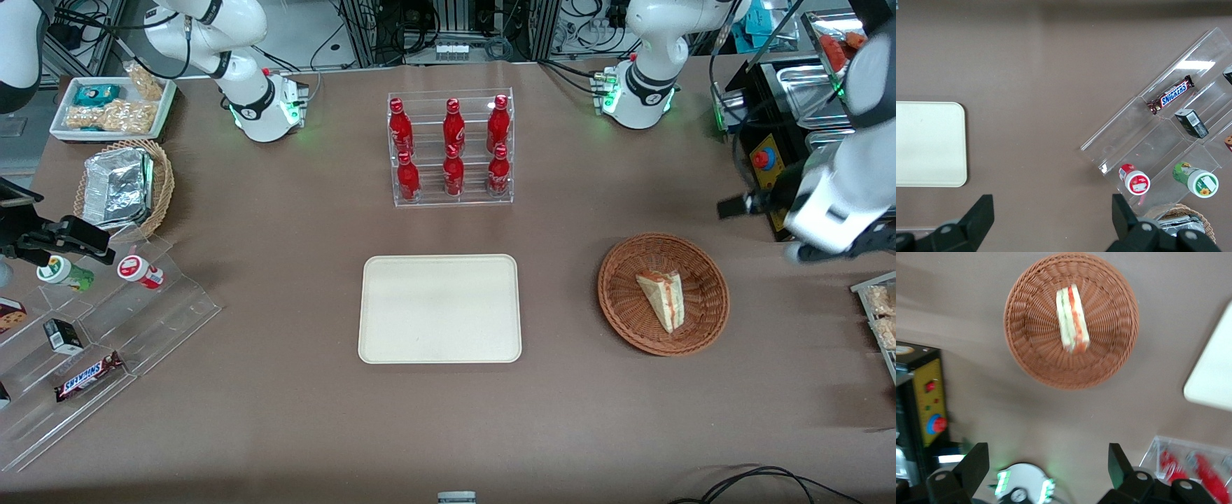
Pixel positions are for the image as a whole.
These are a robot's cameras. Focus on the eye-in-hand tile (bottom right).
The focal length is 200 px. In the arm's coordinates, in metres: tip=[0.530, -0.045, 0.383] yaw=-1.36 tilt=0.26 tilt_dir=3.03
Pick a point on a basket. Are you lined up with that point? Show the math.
Basket: at (1026, 340)
Spot straight below the gripper: (1071, 341)
Gap right in the picture ~ -0.110 m
Gap up in the picture ~ 0.004 m
Picture right, in the arm's axes = (cos(yaw), sin(yaw)) = (cos(-1.36), sin(-1.36)) = (0.209, -0.978)
Picture up, in the arm's axes = (-sin(yaw), cos(yaw)) = (0.978, 0.209)
Move = gap right * picture right + gap up * picture up = -0.110 * (0.209, -0.978) + 0.004 * (0.978, 0.209) = (-0.019, 0.108) m
Target = tip + move = (0.530, -0.045) + (-0.019, 0.108) = (0.511, 0.063) m
Length of the move = sqrt((-0.019)**2 + 0.108**2) = 0.110 m
Lined up (within 0.02 m)? 0.110 >= 0.02, so no
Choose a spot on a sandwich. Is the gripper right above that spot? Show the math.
Sandwich: at (1071, 317)
Spot straight below the gripper: (1071, 341)
Gap right in the picture ~ 0.005 m
Gap up in the picture ~ 0.066 m
Picture right, in the arm's axes = (cos(yaw), sin(yaw)) = (cos(-1.36), sin(-1.36)) = (0.209, -0.978)
Picture up, in the arm's axes = (-sin(yaw), cos(yaw)) = (0.978, 0.209)
Move = gap right * picture right + gap up * picture up = 0.005 * (0.209, -0.978) + 0.066 * (0.978, 0.209) = (0.066, 0.009) m
Target = tip + move = (0.530, -0.045) + (0.066, 0.009) = (0.596, -0.036) m
Length of the move = sqrt(0.066**2 + 0.009**2) = 0.067 m
Lined up (within 0.02 m)? 0.067 >= 0.02, so no
